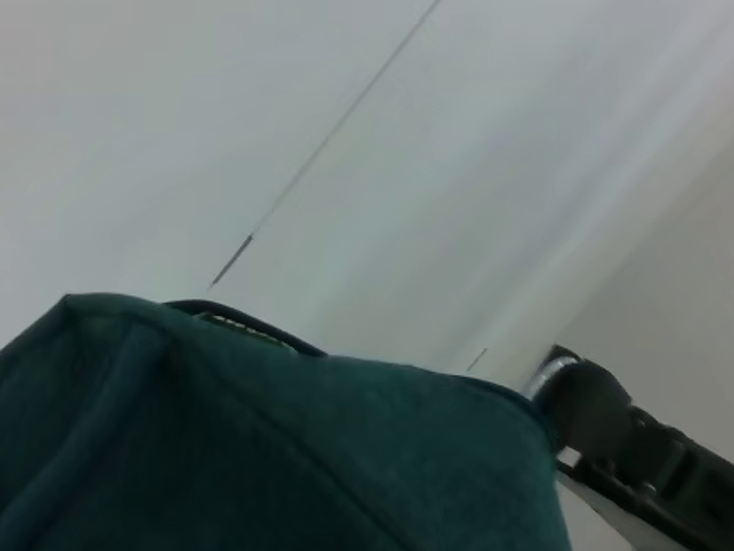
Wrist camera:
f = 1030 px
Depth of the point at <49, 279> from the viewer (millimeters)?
576 mm
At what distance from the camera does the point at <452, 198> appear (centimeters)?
98.2 cm
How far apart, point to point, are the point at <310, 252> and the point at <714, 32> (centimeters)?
71.7 cm
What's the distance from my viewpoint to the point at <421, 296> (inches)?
43.7 in
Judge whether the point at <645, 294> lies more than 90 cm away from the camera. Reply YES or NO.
YES
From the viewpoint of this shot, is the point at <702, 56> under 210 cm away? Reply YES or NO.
YES
